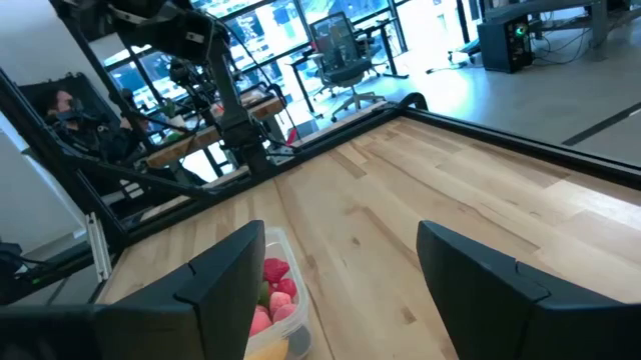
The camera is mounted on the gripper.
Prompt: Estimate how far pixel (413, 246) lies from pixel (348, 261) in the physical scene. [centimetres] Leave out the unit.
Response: 8.4

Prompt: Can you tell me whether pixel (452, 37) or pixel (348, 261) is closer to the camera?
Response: pixel (348, 261)

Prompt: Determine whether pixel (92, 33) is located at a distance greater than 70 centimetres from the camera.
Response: nope

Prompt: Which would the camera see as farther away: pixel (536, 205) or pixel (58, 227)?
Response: pixel (58, 227)

